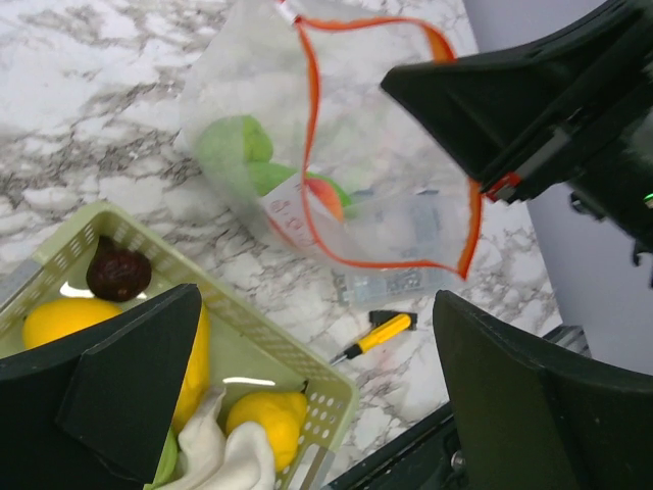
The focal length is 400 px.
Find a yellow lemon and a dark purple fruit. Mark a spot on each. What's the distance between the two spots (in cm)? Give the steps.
Yellow lemon: pixel (196, 383), depth: about 34.5 cm
Dark purple fruit: pixel (118, 275), depth: about 32.9 cm
Gap in the image plane: about 11.2 cm
Depth gap = 34.5 - 32.9 = 1.6 cm
Distance = sqrt(gap in the image plane^2 + depth gap^2) = sqrt(11.2^2 + 1.6^2) = 11.3 cm
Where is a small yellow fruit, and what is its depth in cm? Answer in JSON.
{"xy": [57, 319], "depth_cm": 29.6}
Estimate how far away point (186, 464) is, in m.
0.30
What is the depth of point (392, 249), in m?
0.54
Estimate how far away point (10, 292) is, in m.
0.26
